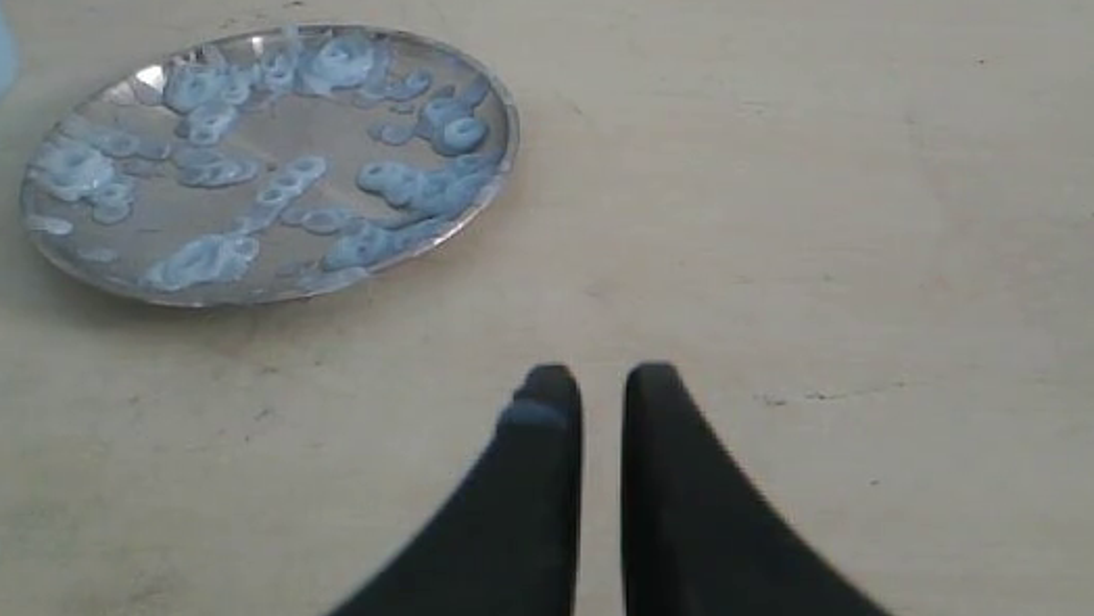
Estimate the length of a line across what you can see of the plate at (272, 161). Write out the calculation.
True size: about 19.8 cm
Opposite edges: (19, 197), (518, 134)
Size in pixels = sqrt((518 - 19)^2 + (197 - 134)^2) = 503 px
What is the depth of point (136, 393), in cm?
34.6
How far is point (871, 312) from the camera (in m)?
0.38
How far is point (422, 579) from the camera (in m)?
0.07
